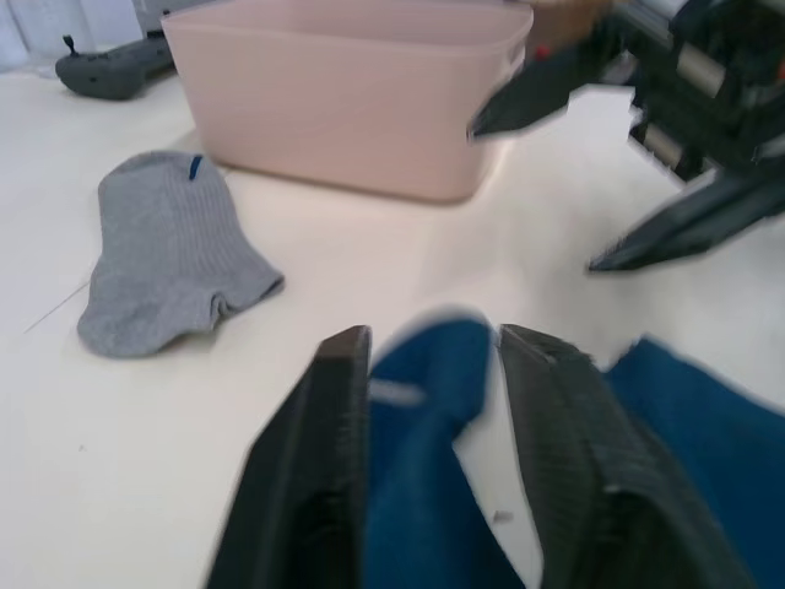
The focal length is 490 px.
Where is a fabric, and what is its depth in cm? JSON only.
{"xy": [178, 269], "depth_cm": 25.0}
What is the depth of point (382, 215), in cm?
30.8
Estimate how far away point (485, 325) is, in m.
0.214
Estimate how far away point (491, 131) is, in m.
0.197
